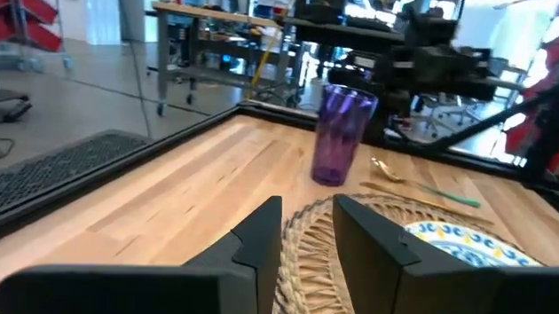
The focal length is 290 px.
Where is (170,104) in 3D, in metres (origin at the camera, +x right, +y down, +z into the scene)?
(-1.233, -0.599, 3.276)

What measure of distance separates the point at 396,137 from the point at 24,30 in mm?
4289

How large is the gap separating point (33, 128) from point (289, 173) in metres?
2.519

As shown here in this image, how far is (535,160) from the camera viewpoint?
63.8cm

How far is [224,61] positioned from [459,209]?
3.440 meters

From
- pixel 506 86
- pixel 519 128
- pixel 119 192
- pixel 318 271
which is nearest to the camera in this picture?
pixel 318 271

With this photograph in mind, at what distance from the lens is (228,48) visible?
3.208 metres

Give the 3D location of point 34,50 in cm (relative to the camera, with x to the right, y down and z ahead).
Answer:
(-292.0, -127.3, 343.6)

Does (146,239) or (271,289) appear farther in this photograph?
(146,239)

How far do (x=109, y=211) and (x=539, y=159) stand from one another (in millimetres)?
841

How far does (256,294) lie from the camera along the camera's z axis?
0.191 feet

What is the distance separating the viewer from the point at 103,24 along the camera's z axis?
512.5 cm

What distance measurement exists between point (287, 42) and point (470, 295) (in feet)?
3.794

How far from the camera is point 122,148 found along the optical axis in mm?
823

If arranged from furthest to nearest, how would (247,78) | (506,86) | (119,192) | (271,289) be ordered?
(247,78), (506,86), (119,192), (271,289)

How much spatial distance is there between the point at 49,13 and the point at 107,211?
4.325m

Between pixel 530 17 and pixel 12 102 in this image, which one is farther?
pixel 530 17

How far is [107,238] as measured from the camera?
0.305 metres

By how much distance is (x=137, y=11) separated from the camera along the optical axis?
5.264 meters

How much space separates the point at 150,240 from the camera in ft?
1.026

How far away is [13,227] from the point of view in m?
0.294

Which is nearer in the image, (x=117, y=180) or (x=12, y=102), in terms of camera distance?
(x=117, y=180)

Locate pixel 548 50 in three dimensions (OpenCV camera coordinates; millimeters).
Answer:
(2032, -807, 2136)
